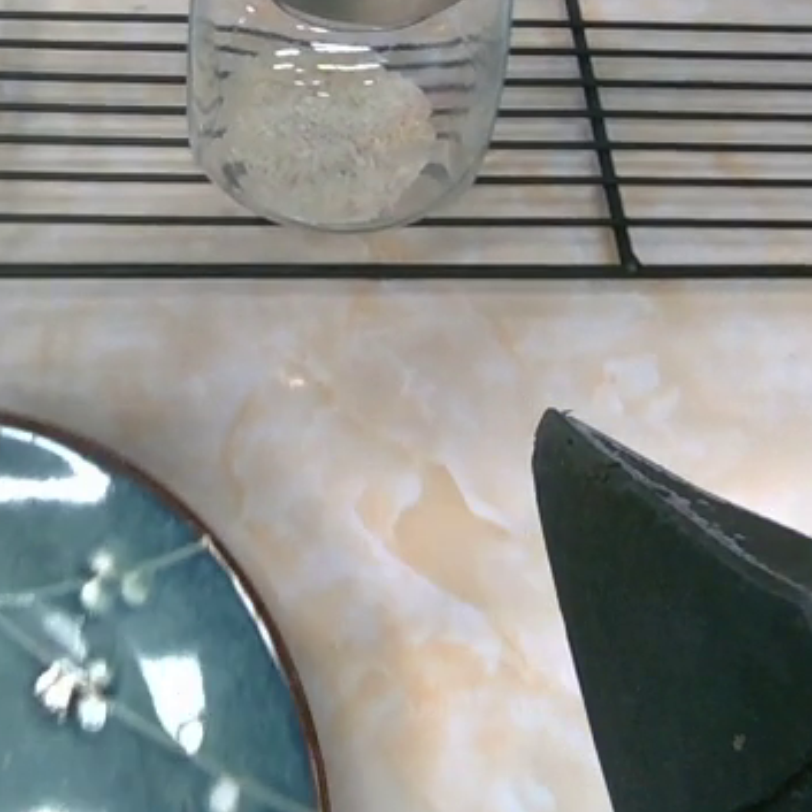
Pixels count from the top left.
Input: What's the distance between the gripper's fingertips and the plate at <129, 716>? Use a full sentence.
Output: The separation between the fingertips and the plate at <129, 716> measures 11.5 centimeters.
